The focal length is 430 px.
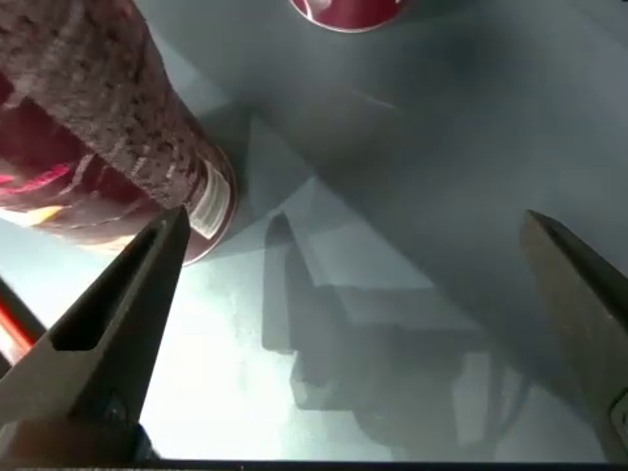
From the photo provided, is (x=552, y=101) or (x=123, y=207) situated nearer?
(x=123, y=207)

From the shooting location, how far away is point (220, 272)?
200 millimetres

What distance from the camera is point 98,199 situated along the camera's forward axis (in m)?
0.121

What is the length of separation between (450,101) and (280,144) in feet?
0.295

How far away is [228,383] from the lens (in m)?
0.190

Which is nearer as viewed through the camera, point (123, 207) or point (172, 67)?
point (123, 207)

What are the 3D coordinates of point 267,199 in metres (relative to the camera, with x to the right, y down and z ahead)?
(-0.022, -0.017, 0.207)

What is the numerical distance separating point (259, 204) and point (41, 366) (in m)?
0.141

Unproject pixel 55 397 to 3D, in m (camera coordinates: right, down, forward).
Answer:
(-0.039, 0.024, 0.066)

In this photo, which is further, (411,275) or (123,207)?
(411,275)

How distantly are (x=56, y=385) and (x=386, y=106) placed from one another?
0.190 metres

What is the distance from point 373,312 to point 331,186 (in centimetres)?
6.3

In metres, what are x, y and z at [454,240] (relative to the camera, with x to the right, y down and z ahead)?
(0.067, 0.002, 0.204)

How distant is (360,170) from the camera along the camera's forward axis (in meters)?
0.211

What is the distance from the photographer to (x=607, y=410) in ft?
0.264

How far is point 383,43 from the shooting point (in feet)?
0.733

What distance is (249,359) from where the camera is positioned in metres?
0.192

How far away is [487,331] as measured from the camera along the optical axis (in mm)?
196

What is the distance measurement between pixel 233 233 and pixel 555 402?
0.543 feet

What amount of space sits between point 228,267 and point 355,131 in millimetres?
91

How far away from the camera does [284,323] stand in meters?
0.196
